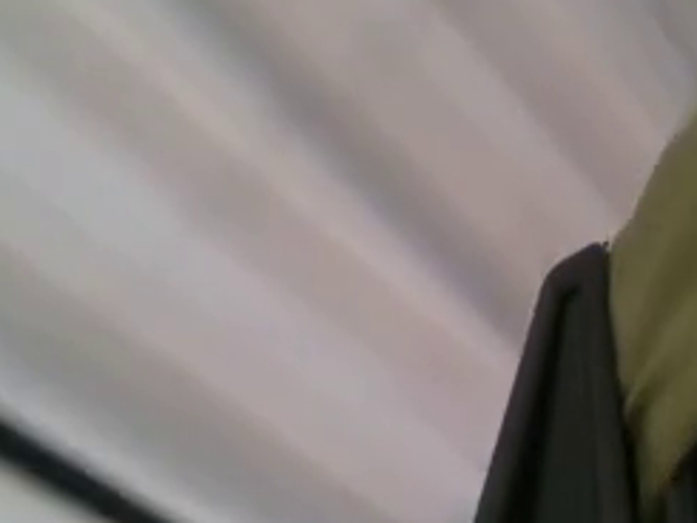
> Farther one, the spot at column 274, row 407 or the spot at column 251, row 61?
the spot at column 274, row 407
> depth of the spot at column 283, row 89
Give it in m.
1.11 m
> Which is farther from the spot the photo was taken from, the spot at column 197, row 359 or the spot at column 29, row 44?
the spot at column 197, row 359
